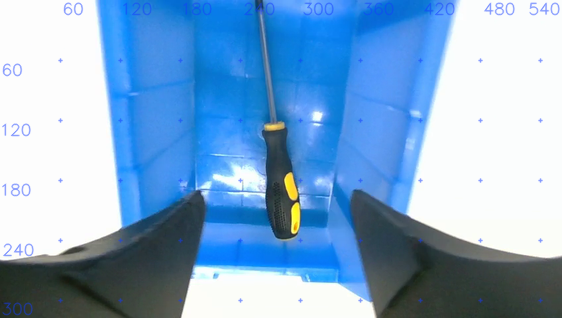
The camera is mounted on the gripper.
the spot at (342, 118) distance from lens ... 24.3 centimetres.
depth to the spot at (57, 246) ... 27.1 centimetres.
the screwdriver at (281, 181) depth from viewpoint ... 23.6 centimetres.
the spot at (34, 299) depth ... 5.0 centimetres.
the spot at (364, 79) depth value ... 20.2 centimetres.
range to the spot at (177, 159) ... 20.1 centimetres.
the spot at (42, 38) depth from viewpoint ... 21.4 centimetres.
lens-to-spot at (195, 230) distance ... 13.1 centimetres.
